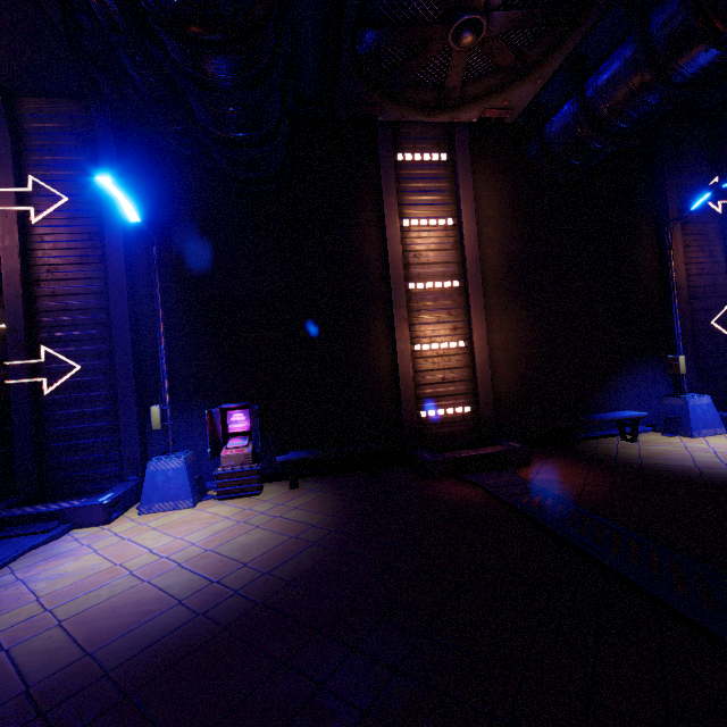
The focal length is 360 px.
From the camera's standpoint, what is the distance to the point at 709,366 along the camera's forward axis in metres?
11.0

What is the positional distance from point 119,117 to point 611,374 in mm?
14700

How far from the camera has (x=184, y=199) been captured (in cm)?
902

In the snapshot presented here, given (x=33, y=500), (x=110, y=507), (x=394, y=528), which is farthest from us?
(x=33, y=500)

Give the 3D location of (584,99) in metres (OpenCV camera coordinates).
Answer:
(5.02, -6.01, 8.27)

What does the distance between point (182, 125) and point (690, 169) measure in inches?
566

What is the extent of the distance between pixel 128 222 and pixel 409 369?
22.6ft

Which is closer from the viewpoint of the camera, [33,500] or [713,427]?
[33,500]

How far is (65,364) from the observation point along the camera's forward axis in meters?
8.33

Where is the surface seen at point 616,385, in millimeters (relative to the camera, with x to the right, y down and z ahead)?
(7453, 653, 10719)

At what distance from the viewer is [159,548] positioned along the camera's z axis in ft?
18.6

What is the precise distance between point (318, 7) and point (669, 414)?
1258 centimetres

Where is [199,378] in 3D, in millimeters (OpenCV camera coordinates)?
(-4039, 377, 8945)

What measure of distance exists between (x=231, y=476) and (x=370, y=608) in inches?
191

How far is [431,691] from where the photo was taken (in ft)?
9.10

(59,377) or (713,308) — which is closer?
(59,377)

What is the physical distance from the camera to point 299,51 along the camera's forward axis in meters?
7.69

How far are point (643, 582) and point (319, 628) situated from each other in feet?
10.9

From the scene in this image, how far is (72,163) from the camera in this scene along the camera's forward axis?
8.50 metres

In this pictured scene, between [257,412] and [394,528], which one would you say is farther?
[257,412]

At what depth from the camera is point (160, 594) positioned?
14.4 ft

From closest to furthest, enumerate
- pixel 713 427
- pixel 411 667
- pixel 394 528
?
pixel 411 667, pixel 394 528, pixel 713 427

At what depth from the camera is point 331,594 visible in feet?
13.4
